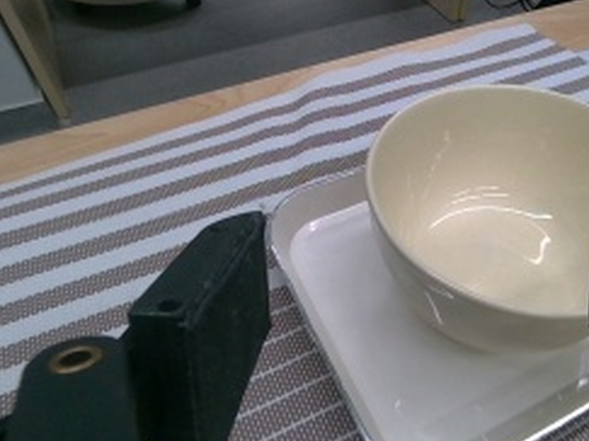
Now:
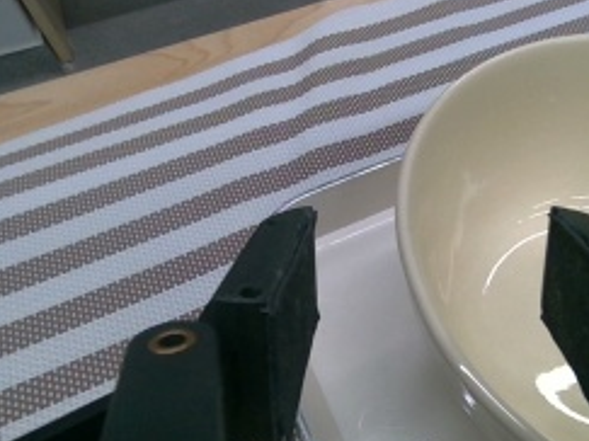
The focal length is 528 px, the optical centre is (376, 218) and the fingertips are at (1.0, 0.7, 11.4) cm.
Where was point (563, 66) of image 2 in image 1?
[468, 103]
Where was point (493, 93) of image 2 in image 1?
[425, 118]
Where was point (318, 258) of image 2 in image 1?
[303, 242]
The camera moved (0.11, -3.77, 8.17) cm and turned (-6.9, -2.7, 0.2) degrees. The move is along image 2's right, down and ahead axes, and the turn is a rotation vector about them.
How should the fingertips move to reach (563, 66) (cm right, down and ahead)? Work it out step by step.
Same point in image 1: (468, 103)
Lens distortion: small
Without the rotation = (468, 103) rotated by (6.9, 2.7, -0.2) degrees = (497, 32)
Disparity in x = 497 - 563 = -66 px
Pixels from centre = 497 - 376 = 121 px
Depth = (focal length · move right - pixels from centre · move ahead) / disparity = (528 · 0.11 - 121 · 8.17) / (-66) = (58.08 - 988.57) / (-66) = -930.49 / (-66) = 14.1 cm
Right of the camera = (x - centre x) · depth / focal length = (563 - 376) · 14.1 / 528 = 5.0 cm
Down from the camera = (y - centre y) · depth / focal length = (66 - 218) · 14.1 / 528 = -4.1 cm
From the fingertips = (right, down, depth) - fingertips = (5.0, -4.1, 14.1) - (1.0, 0.7, 11.4) = (4.0, -4.8, 2.7) cm
Between the fingers? no
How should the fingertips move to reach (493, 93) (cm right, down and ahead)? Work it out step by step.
Same point in image 1: (425, 118)
Lens distortion: small
Without the rotation = (425, 118) rotated by (6.9, 2.7, -0.2) degrees = (452, 49)
Disparity in y = 49 - 93 = -44 px
Pixels from centre = 49 - 218 = -169 px
Depth = (focal length · move down - pixels from centre · move ahead) / disparity = (528 · (-3.77) - (-169) · 8.17) / (-44) = (-1990.56 - (-1380.73)) / (-44) = -609.83 / (-44) = 13.9 cm
Right of the camera = (x - centre x) · depth / focal length = (493 - 376) · 13.9 / 528 = 3.1 cm
Down from the camera = (y - centre y) · depth / focal length = (93 - 218) · 13.9 / 528 = -3.3 cm
From the fingertips = (right, down, depth) - fingertips = (3.1, -3.3, 13.9) - (1.0, 0.7, 11.4) = (2.1, -4.0, 2.5) cm
Between the fingers? no
